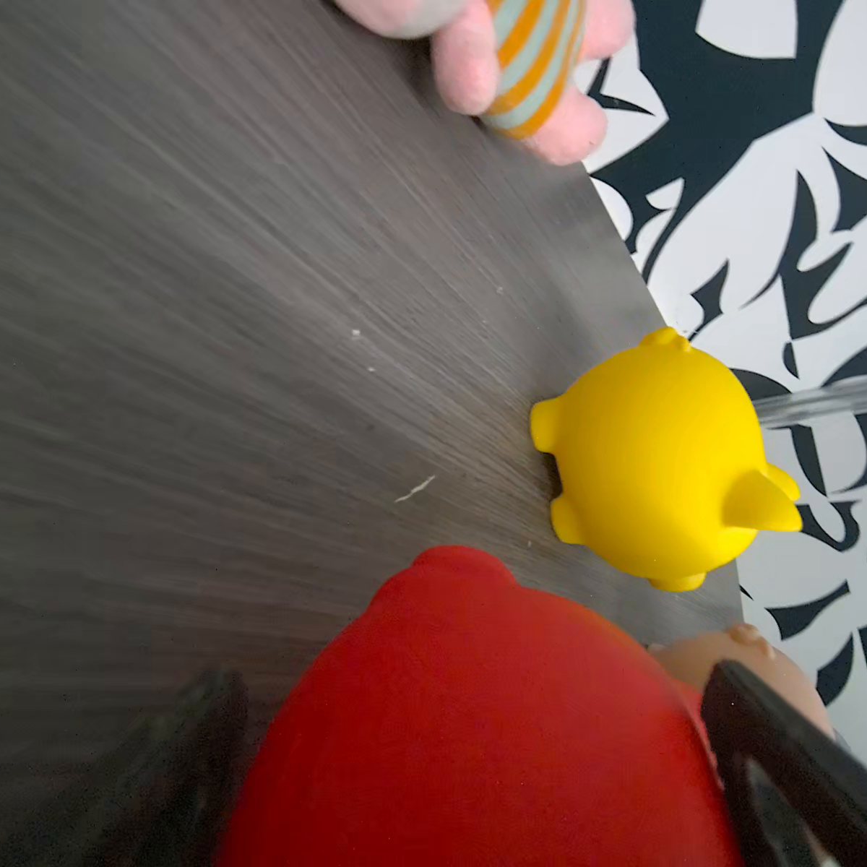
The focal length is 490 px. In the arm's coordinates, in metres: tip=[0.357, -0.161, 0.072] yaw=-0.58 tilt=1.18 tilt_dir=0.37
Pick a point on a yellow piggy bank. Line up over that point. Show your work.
Yellow piggy bank: at (675, 489)
Going straight down, the gripper lands at: (465, 691)
Gap right in the picture: about 0.137 m
Gap up in the picture: about 0.062 m
Picture right, in the arm's axes = (cos(yaw), sin(yaw)) = (cos(-0.58), sin(-0.58)) = (0.836, -0.548)
Picture up, in the arm's axes = (-sin(yaw), cos(yaw)) = (0.548, 0.836)
Move = gap right * picture right + gap up * picture up = 0.137 * (0.836, -0.548) + 0.062 * (0.548, 0.836) = (0.149, -0.023) m
New position = tip + move = (0.357, -0.161) + (0.149, -0.023) = (0.506, -0.184) m
Distance to move = sqrt(0.149^2 + (-0.023)^2) = 0.151 m
Lined up to begin with (within 0.02 m)? 0.151 >= 0.02, so no
